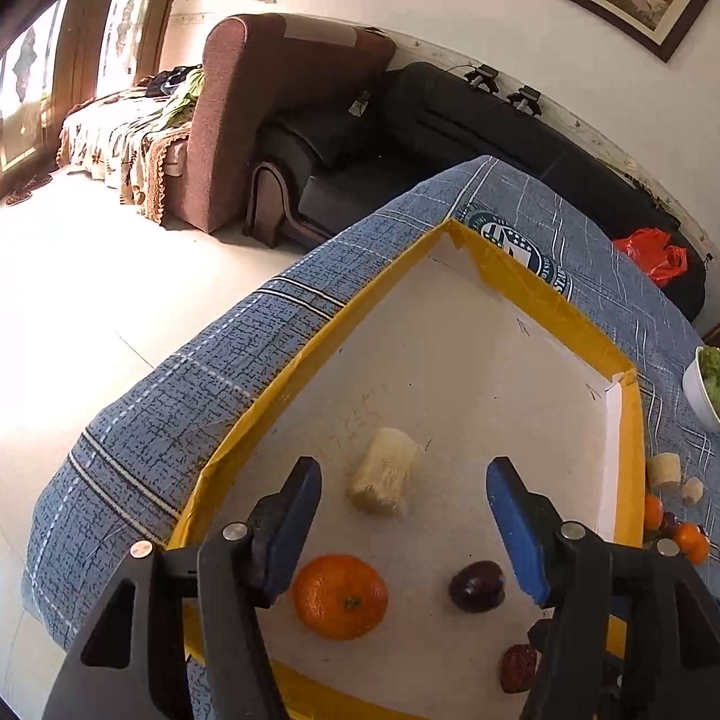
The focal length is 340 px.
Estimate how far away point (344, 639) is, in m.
0.10
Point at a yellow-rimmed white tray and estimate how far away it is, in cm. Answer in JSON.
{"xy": [568, 323], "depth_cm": 28.4}
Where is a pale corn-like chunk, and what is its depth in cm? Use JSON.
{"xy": [385, 473], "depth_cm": 14.2}
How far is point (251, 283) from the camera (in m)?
1.14
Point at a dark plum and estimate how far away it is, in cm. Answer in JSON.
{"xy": [477, 586], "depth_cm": 13.5}
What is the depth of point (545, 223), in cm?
47.4
